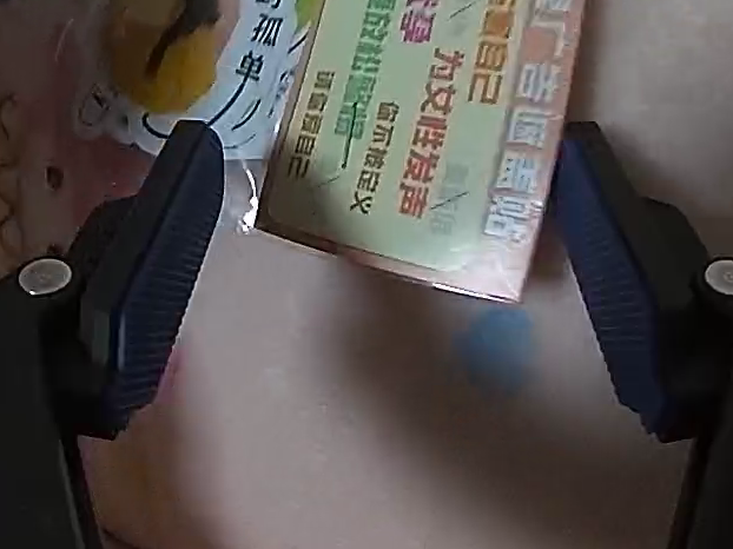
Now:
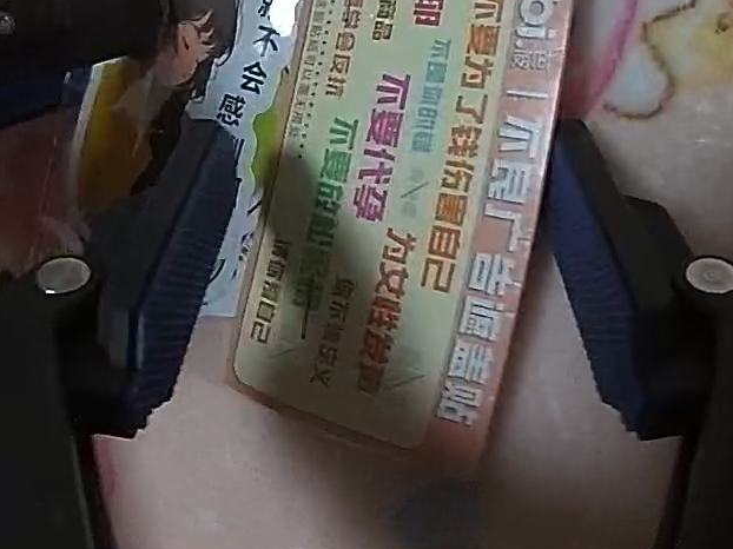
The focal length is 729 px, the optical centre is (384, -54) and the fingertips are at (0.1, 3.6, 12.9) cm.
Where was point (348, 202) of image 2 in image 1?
[395, 27]
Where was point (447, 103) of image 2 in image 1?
out of view
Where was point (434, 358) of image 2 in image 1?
[481, 172]
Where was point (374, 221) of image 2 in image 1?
[421, 43]
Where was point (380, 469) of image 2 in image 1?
[426, 298]
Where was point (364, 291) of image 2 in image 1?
[410, 113]
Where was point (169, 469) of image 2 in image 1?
[220, 324]
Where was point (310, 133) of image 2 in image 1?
out of view
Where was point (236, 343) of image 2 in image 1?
[272, 183]
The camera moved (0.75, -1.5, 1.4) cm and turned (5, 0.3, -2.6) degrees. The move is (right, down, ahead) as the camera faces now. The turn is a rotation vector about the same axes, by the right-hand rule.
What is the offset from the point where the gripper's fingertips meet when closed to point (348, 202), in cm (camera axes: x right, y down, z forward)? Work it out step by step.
In image 1: (395, 27)
Lens distortion: too large to triangulate
Estimated depth ≈ 12.6 cm
Right of the camera ≈ -0.7 cm
Down from the camera ≈ 4.6 cm
Offset = (right, down, depth) - fingertips = (-0.7, 4.6, 12.6) - (0.1, 3.6, 12.9) = (-0.8, 1.0, -0.3) cm
Between the fingers? yes
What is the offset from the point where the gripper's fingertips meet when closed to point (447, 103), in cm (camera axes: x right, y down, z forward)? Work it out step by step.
In image 1: out of view, so can't triangulate
Estimated depth ≈ 12.5 cm
Right of the camera = (x - centre x) * depth / focal length = (447 - 384) * 12.5 / 729 = 1.1 cm
Down from the camera = (y - centre y) * depth / focal length = (103 - (-54)) * 12.5 / 729 = 2.7 cm
Offset = (right, down, depth) - fingertips = (1.1, 2.7, 12.5) - (0.1, 3.6, 12.9) = (1.0, -0.9, -0.4) cm
Between the fingers? yes
